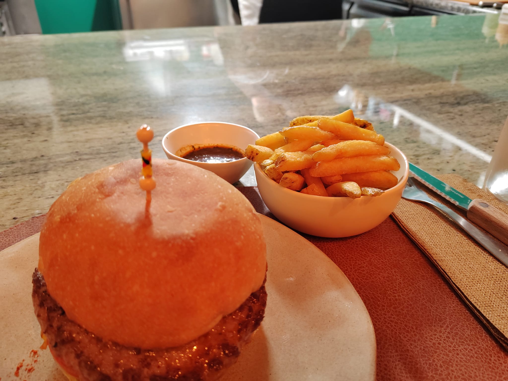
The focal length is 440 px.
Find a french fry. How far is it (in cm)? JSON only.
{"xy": [354, 165], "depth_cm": 30.3}
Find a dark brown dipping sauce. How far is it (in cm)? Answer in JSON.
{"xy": [214, 154], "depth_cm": 40.9}
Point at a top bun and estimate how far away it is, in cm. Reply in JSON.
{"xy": [152, 253], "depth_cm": 22.3}
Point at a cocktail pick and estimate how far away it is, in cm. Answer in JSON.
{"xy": [146, 161], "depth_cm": 22.4}
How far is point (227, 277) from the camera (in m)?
0.23
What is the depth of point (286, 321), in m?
0.27
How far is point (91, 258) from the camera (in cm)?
22.5
